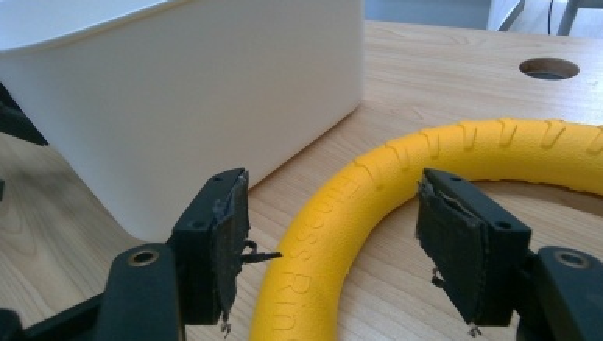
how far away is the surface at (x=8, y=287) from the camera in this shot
The surface at (x=8, y=287) sits about 24.0 cm away.
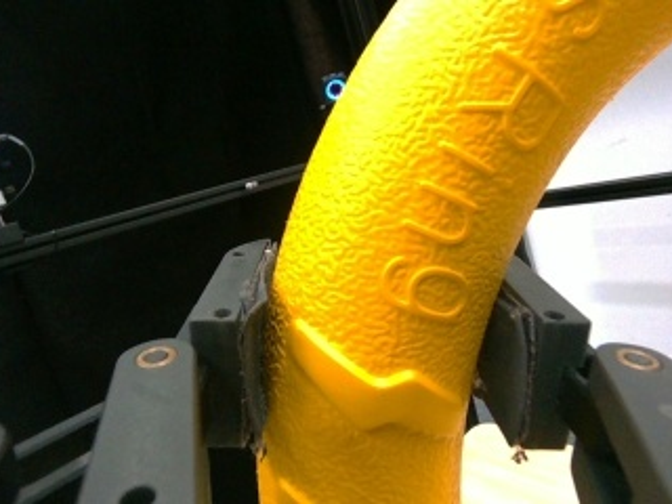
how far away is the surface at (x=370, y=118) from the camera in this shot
The surface at (x=370, y=118) sits about 7.0 cm away.
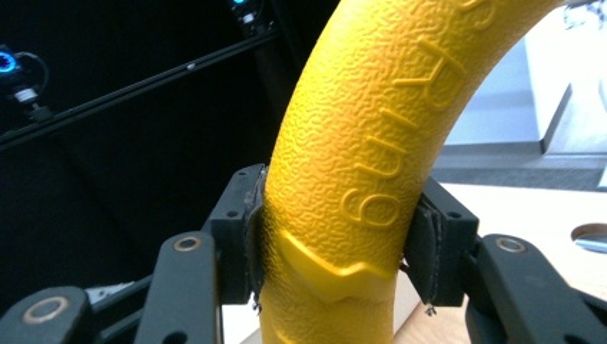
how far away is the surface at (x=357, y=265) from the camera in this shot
The surface at (x=357, y=265) sits about 7.3 cm away.
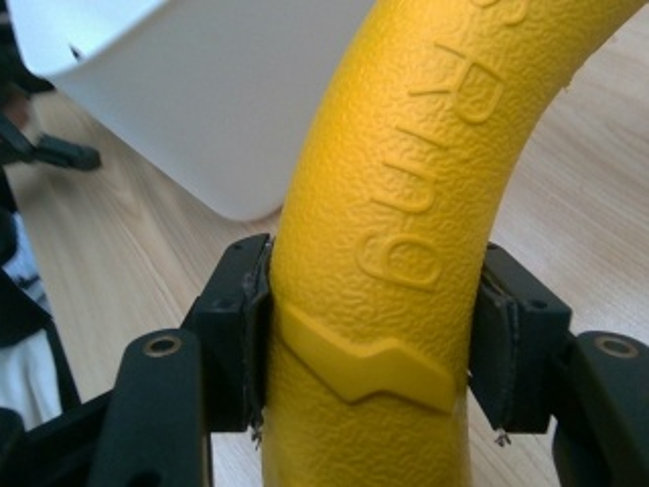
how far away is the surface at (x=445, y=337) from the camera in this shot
The surface at (x=445, y=337) sits about 6.7 cm away.
